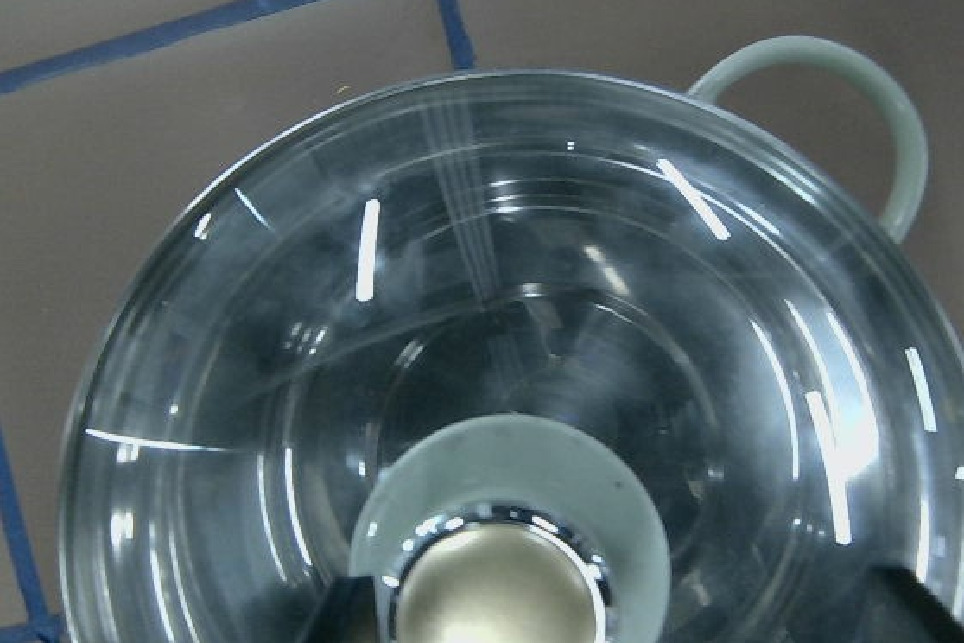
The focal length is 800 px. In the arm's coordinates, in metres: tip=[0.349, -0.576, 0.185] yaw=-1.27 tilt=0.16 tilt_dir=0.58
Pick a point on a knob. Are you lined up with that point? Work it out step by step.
Knob: at (500, 612)
Going straight down, the gripper lands at: (615, 594)
Offset right in the image: about -0.021 m
Offset up in the image: about 0.000 m
Image right, in the arm's axes = (cos(yaw), sin(yaw)) = (cos(-1.27), sin(-1.27)) = (0.296, -0.955)
Image up, in the arm's axes = (-sin(yaw), cos(yaw)) = (0.955, 0.296)
Move = offset right * image right + offset up * image up = -0.021 * (0.296, -0.955) + 0.000 * (0.955, 0.296) = (-0.006, 0.020) m
New position = tip + move = (0.349, -0.576) + (-0.006, 0.020) = (0.343, -0.556) m
Distance to move = sqrt((-0.006)^2 + 0.020^2) = 0.021 m
Lined up (within 0.02 m)? 0.021 >= 0.02, so no
